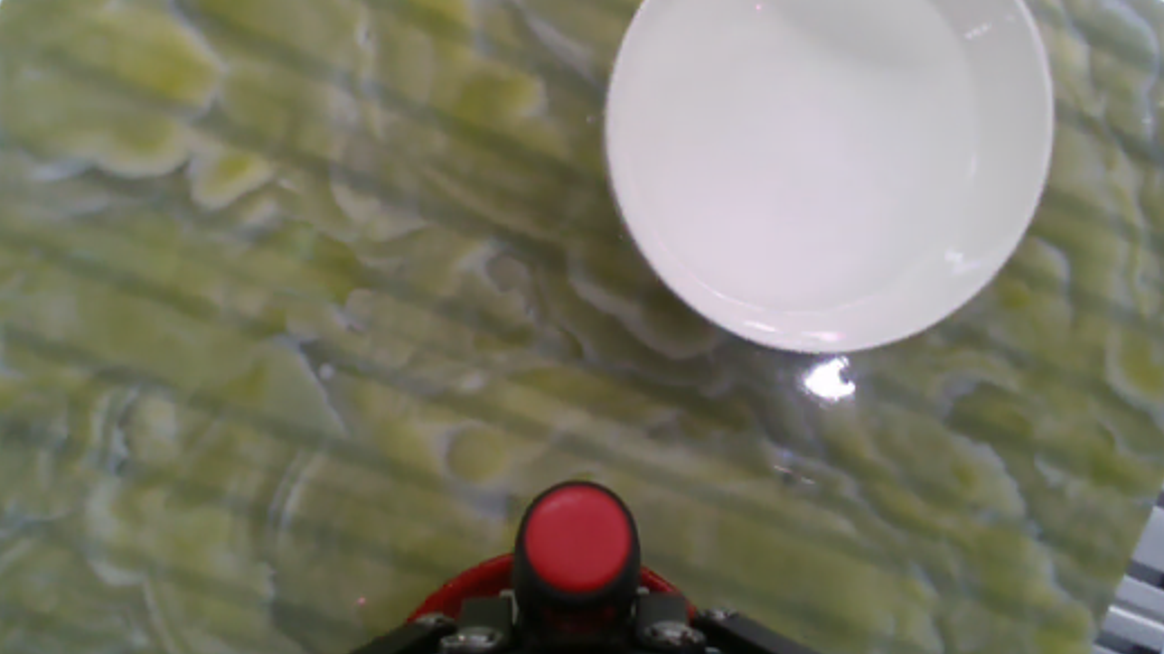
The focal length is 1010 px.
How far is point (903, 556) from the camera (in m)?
0.512
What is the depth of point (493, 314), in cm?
47.5
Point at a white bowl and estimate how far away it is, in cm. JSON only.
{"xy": [833, 92], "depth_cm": 46.3}
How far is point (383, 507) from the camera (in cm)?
47.7
